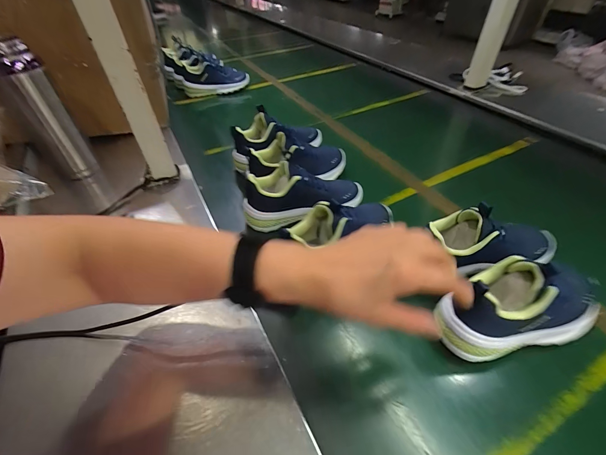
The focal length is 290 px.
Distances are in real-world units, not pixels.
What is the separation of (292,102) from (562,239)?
0.768 meters

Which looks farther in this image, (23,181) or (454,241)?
(23,181)

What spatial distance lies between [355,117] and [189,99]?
52.3cm

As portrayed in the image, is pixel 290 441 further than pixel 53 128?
No

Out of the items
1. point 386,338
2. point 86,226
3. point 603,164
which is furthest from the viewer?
point 603,164

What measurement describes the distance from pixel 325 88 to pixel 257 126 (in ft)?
2.233

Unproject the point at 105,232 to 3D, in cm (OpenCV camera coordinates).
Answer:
(-16.3, 0.4, 23.9)

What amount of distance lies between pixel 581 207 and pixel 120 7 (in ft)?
3.371

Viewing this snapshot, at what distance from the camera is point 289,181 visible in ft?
1.452

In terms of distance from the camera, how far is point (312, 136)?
0.647 metres

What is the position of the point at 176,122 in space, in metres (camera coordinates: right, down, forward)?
(-0.428, -0.356, 0.981)

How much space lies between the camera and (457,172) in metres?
0.605

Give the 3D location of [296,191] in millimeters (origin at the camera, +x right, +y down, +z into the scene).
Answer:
(-11, -58, 470)

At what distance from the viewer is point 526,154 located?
2.122 ft

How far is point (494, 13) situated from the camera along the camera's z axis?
70.8 cm

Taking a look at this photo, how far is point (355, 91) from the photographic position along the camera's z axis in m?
1.203

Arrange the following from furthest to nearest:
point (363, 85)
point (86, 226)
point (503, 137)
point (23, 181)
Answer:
point (363, 85), point (503, 137), point (23, 181), point (86, 226)

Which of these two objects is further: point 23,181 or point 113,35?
point 23,181

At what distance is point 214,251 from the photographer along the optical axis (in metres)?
0.243

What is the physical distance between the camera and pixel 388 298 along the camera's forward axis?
22.3 centimetres

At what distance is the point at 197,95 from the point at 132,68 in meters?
0.545

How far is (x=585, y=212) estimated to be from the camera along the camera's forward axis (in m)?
0.657

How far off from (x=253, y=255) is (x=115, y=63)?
0.367 m
